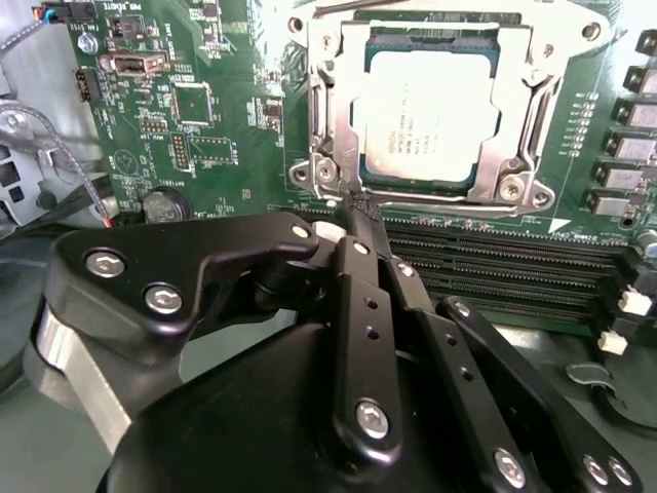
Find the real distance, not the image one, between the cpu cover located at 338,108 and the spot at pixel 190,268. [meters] I'd say 0.088 m.
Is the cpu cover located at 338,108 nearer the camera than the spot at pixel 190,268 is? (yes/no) No
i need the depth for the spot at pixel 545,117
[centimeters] It's about 13.4 cm away.
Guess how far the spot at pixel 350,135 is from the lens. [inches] 5.9 in, roughly.
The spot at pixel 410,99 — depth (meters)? The camera is 0.137 m from the spot at pixel 410,99.
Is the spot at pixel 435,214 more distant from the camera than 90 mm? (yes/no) Yes
